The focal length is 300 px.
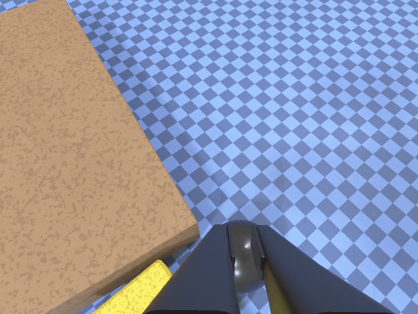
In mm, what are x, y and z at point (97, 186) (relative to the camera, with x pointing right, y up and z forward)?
(-70, -19, 186)

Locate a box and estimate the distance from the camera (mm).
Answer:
(73, 172), 190 mm

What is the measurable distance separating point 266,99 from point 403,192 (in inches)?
5.20

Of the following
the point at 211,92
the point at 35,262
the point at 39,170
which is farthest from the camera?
the point at 211,92

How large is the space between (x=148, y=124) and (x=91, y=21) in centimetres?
15.4

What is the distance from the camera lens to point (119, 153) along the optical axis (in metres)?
0.197

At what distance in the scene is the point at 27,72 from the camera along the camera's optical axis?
0.756 ft

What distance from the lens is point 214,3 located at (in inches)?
13.05

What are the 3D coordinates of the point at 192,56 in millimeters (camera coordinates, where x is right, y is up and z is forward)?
(-17, 100, 295)

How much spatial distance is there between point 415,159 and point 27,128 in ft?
0.975

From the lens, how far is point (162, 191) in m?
0.184

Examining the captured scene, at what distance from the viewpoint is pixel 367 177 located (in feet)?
0.762

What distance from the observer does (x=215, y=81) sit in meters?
0.279

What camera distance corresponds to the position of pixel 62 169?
0.191 m

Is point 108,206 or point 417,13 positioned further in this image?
point 417,13

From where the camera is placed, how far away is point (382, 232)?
21.3cm

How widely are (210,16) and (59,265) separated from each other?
0.279 meters
